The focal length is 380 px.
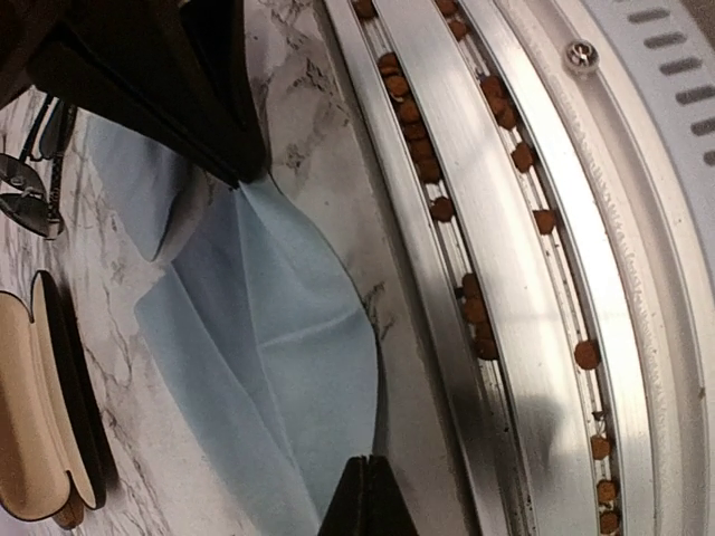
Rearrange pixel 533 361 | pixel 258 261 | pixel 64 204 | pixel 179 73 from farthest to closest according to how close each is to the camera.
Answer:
pixel 64 204 > pixel 258 261 > pixel 533 361 > pixel 179 73

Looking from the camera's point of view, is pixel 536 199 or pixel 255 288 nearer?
pixel 536 199

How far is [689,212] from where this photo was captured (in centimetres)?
8.0

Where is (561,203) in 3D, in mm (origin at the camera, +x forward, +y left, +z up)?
(98, -57, 21)

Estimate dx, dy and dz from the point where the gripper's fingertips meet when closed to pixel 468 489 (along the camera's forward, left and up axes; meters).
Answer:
(0.013, -0.033, -0.016)

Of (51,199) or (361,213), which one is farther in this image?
(51,199)

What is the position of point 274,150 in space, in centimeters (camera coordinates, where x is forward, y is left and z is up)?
(13.2, 3.3, 4.7)

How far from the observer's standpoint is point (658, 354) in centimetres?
8.4

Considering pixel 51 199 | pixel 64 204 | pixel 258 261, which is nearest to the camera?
pixel 258 261

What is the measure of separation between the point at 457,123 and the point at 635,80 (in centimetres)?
6.1

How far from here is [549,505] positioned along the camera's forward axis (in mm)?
94

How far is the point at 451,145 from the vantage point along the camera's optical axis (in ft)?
0.363

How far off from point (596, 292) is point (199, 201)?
0.493 feet

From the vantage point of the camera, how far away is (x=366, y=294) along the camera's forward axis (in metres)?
0.117

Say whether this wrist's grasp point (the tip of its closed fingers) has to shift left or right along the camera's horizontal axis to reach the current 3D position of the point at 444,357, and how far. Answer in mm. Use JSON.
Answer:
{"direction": "right", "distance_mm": 23}

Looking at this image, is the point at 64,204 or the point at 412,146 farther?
the point at 64,204

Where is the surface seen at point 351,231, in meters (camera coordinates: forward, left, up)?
(0.120, 0.004, 0.014)

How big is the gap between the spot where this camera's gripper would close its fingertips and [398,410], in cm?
2.4

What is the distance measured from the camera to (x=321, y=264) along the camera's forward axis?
120mm

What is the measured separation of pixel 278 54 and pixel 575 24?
0.371 ft

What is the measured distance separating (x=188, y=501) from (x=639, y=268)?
21.3 cm

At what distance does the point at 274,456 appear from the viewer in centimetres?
13.0

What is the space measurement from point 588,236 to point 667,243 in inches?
0.99

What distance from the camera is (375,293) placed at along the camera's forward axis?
4.56 inches

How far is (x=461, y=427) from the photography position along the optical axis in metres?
0.107

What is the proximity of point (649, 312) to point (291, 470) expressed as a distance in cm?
13.1

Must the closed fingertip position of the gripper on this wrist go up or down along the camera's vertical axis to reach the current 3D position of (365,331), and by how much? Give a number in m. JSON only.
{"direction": "up", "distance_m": 0.036}
